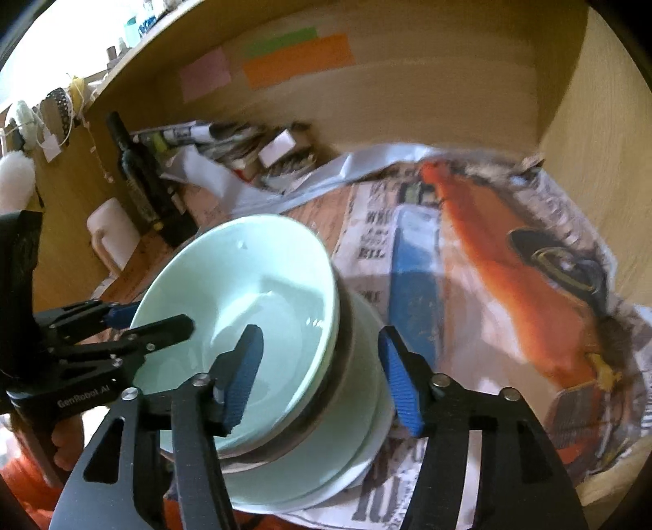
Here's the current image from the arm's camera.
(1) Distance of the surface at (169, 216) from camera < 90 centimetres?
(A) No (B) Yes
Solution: (B) Yes
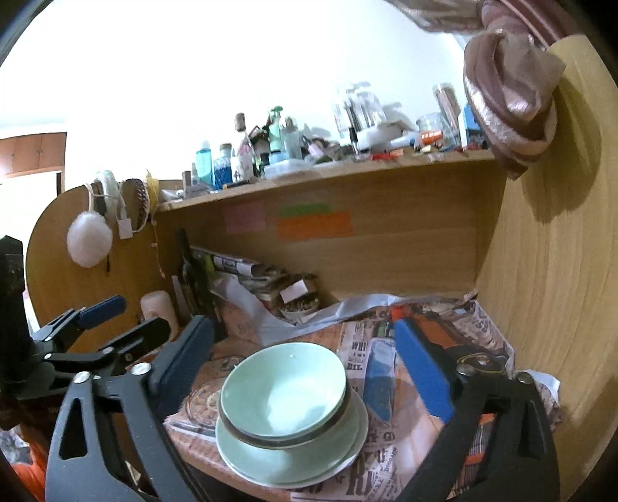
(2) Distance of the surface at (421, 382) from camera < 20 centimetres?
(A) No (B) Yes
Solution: (B) Yes
